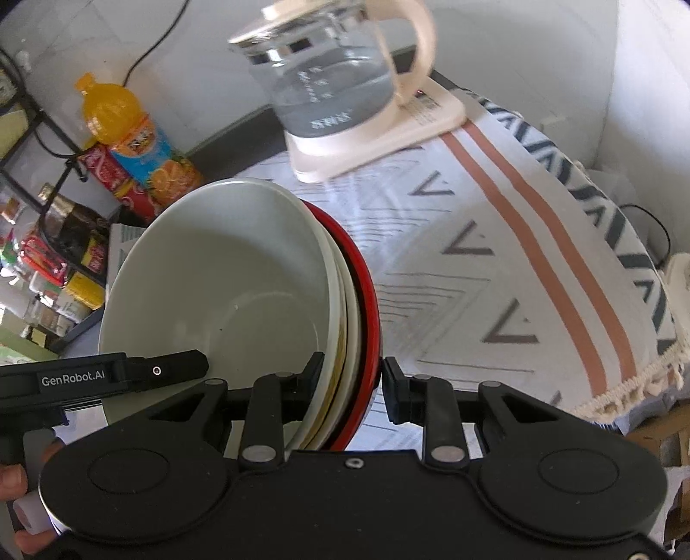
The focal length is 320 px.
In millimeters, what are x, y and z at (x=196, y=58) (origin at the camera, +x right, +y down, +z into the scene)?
(-230, -329, 336)

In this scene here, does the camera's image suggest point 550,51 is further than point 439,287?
Yes

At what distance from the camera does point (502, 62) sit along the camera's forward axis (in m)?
0.458

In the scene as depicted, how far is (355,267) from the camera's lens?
4.77 inches

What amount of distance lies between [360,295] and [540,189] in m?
0.249

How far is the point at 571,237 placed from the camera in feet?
0.759

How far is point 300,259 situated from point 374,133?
0.241 metres

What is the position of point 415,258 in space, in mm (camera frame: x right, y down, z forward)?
(52, -23, 274)

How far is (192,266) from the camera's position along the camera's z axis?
164mm

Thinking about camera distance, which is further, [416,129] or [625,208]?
[625,208]

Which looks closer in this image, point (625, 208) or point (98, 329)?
point (98, 329)

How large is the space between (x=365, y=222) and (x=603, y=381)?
257mm

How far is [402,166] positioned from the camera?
0.334m

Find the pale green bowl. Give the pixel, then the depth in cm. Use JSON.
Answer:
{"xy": [224, 284], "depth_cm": 17.3}

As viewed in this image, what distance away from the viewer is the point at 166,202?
427mm

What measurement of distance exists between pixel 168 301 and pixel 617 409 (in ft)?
1.082

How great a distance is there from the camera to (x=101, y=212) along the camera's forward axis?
444mm

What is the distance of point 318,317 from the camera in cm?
16.1
